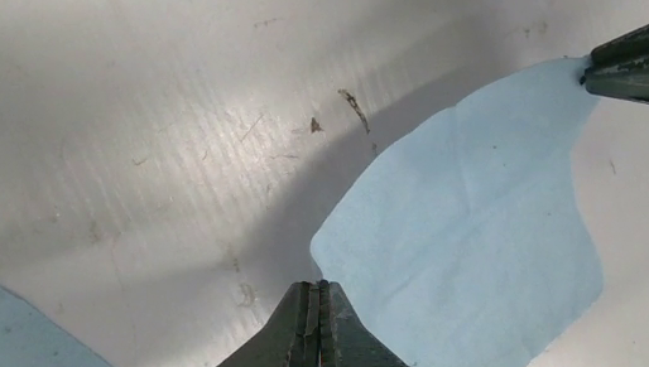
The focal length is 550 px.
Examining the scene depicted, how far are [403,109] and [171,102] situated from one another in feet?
0.267

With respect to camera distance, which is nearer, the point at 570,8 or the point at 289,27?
the point at 289,27

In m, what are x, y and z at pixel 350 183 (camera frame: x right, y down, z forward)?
(0.009, 0.000, 0.194)

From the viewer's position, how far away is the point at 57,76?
0.518ft

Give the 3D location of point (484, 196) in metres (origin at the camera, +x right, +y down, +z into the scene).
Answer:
(0.061, 0.005, 0.210)

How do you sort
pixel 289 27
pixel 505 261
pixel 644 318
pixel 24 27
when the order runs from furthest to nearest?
1. pixel 644 318
2. pixel 505 261
3. pixel 289 27
4. pixel 24 27

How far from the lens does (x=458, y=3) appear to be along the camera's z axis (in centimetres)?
20.8

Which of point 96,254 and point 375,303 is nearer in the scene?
point 96,254

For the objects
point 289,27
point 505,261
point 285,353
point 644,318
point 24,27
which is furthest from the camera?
point 644,318

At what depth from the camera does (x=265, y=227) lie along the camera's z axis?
7.22 inches

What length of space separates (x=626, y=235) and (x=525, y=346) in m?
0.072

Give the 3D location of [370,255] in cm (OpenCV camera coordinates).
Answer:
(1.6, 2.5, 18.8)

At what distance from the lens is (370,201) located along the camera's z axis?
18.4 centimetres

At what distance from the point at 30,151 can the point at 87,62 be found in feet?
0.099

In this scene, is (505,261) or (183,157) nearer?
(183,157)

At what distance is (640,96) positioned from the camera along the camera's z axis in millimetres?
166

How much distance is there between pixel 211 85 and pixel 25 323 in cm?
9.0

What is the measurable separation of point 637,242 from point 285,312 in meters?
0.205

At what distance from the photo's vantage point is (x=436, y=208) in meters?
0.200

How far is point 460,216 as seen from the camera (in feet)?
0.679

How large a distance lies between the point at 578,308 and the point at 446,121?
0.384 feet

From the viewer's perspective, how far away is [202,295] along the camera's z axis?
0.176 m

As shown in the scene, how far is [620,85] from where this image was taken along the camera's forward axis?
6.45 inches
